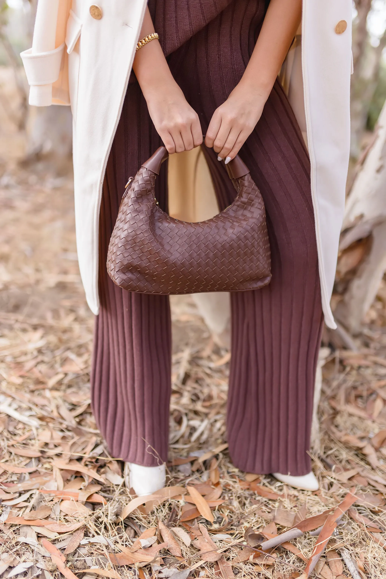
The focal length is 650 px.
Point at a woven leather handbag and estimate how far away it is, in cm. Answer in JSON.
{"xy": [189, 244], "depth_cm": 126.2}
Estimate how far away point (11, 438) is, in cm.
168.1
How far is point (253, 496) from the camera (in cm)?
156.9
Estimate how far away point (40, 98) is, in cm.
131.7
